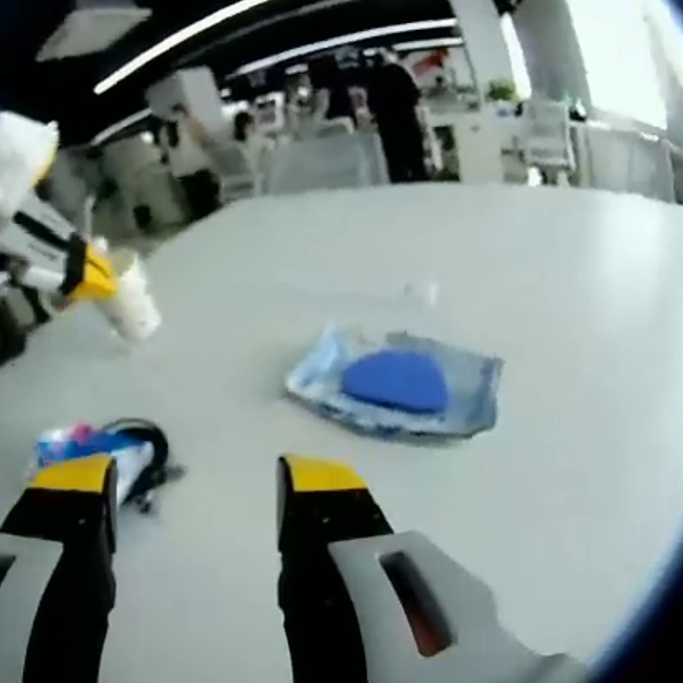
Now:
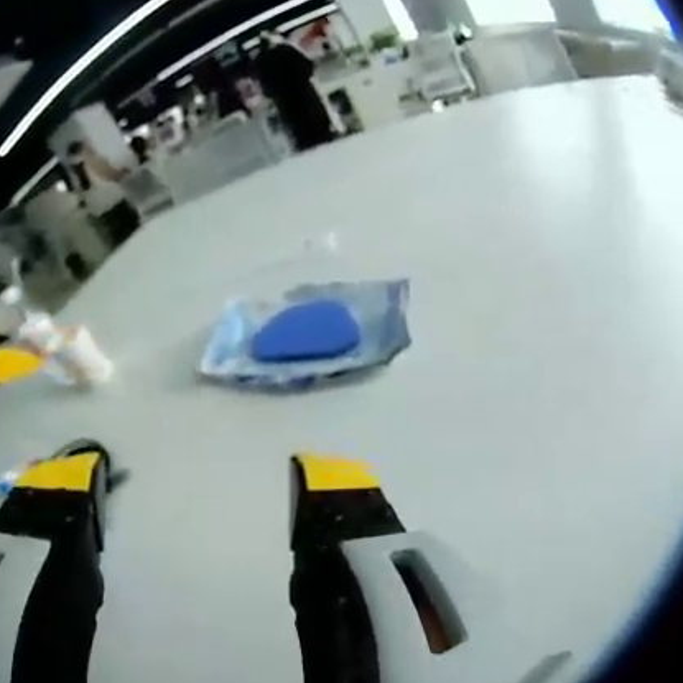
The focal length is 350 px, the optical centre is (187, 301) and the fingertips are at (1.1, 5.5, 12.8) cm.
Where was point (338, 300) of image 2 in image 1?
[431, 357]
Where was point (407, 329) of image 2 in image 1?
[495, 410]
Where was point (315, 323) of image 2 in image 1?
[407, 374]
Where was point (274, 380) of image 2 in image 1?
[358, 420]
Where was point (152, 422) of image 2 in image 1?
[221, 423]
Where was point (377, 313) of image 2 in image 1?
[469, 384]
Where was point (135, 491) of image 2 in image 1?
[192, 490]
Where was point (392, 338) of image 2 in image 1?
[480, 415]
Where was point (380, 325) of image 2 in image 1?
[471, 397]
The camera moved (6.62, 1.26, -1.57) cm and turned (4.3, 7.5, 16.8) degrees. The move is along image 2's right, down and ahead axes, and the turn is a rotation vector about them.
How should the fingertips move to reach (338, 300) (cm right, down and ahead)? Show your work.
In image 1: (431, 357)
Lens distortion: too large to triangulate
Depth: about 32.2 cm
Right of the camera: about 14.8 cm
Down from the camera: about -0.1 cm
From the fingertips = (right, down, depth) - fingertips = (14.8, -0.1, 32.2) - (1.1, 5.5, 12.8) = (13.7, -5.6, 19.4) cm
Between the fingers? no
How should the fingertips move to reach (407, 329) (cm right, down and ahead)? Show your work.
In image 1: (495, 410)
Lens distortion: too large to triangulate
Depth: about 21.8 cm
Right of the camera: about 16.0 cm
Down from the camera: about 2.0 cm
From the fingertips = (right, down, depth) - fingertips = (16.0, 2.0, 21.8) - (1.1, 5.5, 12.8) = (14.9, -3.5, 9.0) cm
Between the fingers? no
